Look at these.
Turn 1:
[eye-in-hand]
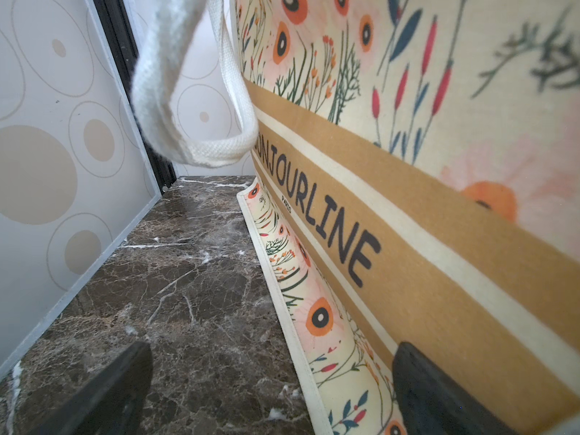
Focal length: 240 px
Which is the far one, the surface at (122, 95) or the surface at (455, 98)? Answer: surface at (122, 95)
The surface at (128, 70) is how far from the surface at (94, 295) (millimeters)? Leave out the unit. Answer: 337
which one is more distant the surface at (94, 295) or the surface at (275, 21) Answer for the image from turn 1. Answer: surface at (94, 295)
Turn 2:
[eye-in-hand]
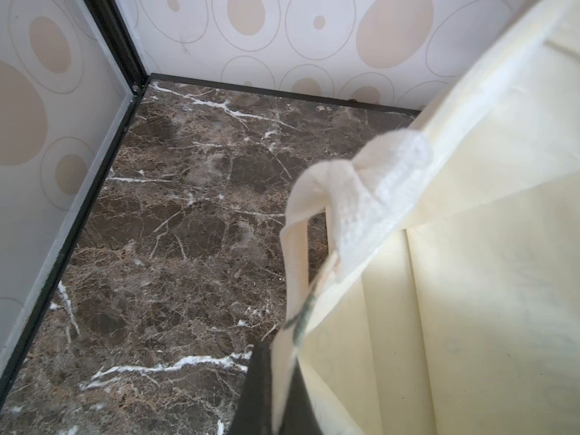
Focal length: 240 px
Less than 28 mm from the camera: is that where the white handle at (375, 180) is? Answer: No.
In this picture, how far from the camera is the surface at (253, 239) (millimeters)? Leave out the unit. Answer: 327
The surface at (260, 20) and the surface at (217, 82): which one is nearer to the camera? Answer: surface at (260, 20)
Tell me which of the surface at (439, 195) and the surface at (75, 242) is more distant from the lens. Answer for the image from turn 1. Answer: surface at (75, 242)
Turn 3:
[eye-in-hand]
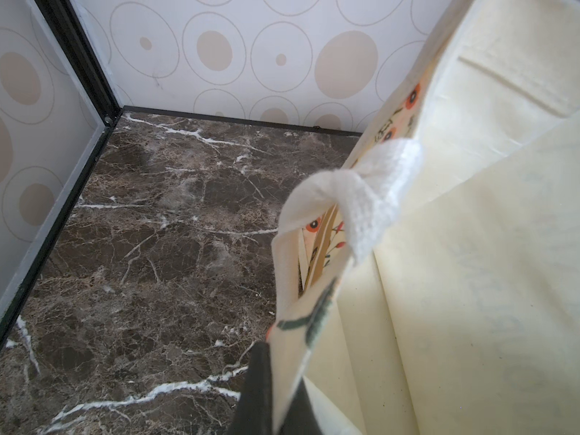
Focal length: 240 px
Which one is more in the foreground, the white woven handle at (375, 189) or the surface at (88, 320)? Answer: white woven handle at (375, 189)
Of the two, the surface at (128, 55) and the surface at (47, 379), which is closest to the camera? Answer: surface at (47, 379)
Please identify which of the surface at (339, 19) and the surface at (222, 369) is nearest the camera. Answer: surface at (222, 369)
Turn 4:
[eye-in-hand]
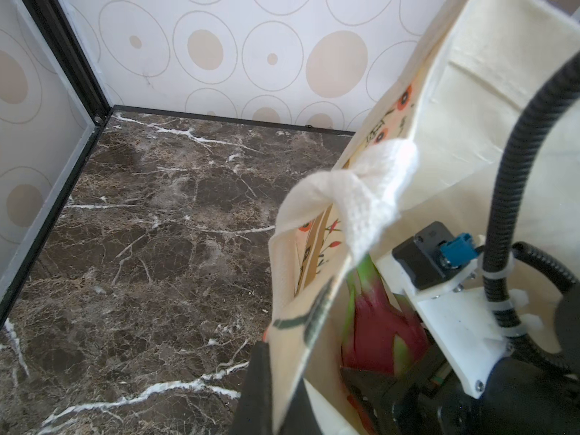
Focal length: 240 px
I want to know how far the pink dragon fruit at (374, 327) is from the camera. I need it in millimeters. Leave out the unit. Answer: 236
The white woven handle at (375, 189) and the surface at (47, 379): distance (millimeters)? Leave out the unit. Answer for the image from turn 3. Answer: 359
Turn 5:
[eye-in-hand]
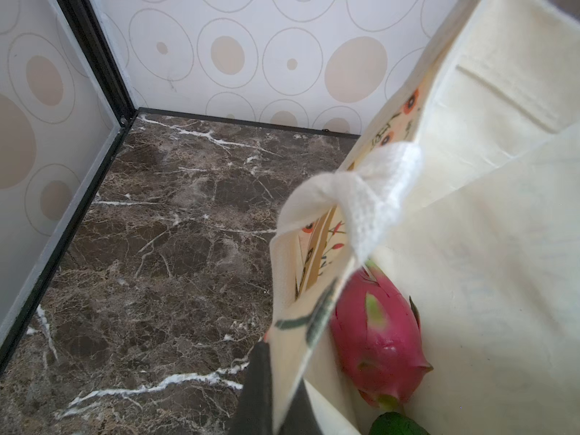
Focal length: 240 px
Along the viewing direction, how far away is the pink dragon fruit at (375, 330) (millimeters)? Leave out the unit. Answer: 230
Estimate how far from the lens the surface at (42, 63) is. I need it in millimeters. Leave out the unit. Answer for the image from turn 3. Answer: 327
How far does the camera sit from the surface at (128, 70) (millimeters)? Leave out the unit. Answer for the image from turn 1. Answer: 381
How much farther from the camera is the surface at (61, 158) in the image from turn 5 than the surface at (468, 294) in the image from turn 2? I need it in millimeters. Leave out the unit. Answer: 111
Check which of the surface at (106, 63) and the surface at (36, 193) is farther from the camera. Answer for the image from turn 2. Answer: surface at (106, 63)
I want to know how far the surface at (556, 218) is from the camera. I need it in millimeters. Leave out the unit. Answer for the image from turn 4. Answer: 183
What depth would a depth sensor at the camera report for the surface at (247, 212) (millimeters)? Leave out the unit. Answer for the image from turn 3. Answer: 367
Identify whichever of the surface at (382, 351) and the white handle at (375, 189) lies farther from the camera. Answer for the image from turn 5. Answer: surface at (382, 351)
